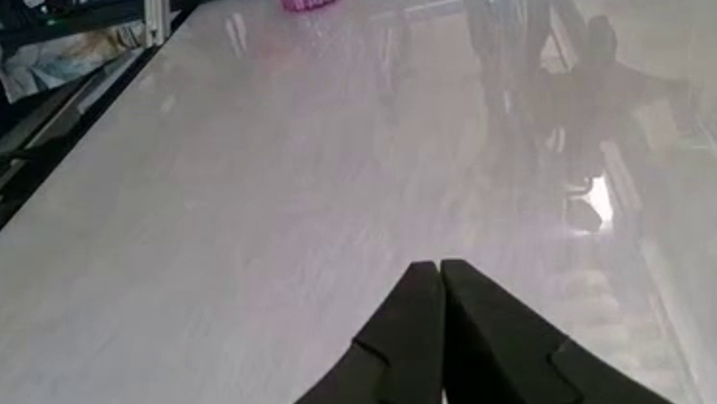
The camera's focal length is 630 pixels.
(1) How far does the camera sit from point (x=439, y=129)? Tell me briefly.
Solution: Somewhere near 14.3 inches.
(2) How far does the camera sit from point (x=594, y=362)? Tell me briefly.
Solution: Somewhere near 2.7 inches.
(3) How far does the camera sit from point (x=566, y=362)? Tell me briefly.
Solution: Somewhere near 2.7 inches.
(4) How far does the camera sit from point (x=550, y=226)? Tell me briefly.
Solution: Somewhere near 11.0 inches.
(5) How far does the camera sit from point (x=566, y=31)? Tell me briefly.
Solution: Somewhere near 16.6 inches.
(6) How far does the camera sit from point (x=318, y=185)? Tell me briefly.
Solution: Somewhere near 13.8 inches.
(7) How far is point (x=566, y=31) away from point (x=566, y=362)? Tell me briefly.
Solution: About 15.6 inches.
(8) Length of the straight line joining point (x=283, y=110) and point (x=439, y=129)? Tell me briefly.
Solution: Straight line: 5.0 inches.
